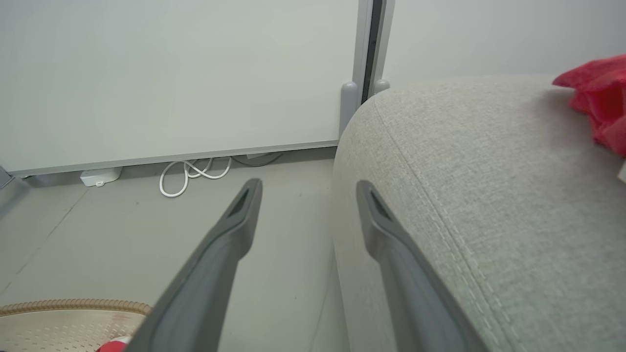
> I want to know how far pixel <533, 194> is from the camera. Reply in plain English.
I'd say 130 mm.
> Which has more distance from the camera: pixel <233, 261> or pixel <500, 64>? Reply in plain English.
My answer is pixel <500, 64>.
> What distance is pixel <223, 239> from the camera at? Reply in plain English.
That's 74 mm.
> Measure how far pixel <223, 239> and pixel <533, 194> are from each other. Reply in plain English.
164 mm
